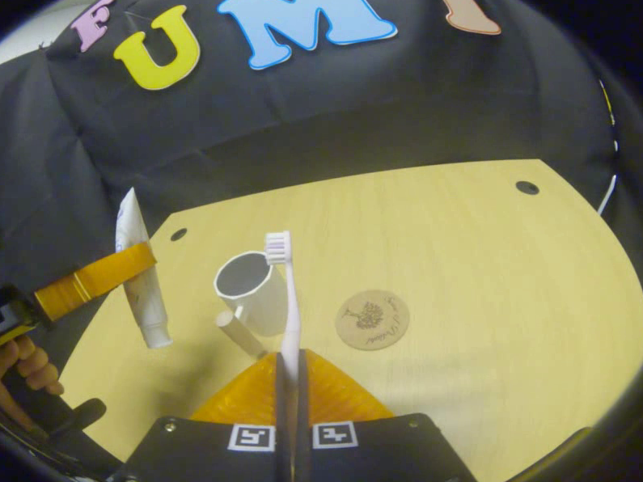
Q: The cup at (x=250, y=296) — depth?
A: It's 0.260 meters away.
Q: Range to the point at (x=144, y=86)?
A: Close to 0.528 meters.
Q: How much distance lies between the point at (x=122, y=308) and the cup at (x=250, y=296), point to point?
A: I get 0.445 meters.
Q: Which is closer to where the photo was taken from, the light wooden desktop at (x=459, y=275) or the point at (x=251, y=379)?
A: The point at (x=251, y=379) is closer to the camera.
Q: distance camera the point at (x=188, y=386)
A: About 0.280 meters from the camera.
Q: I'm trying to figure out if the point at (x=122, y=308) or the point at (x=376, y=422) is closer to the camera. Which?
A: The closer one is the point at (x=376, y=422).
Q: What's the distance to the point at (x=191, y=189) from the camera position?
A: I'd say 0.768 meters.
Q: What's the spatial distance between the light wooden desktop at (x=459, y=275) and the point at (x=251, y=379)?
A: About 0.325 meters, straight-line.
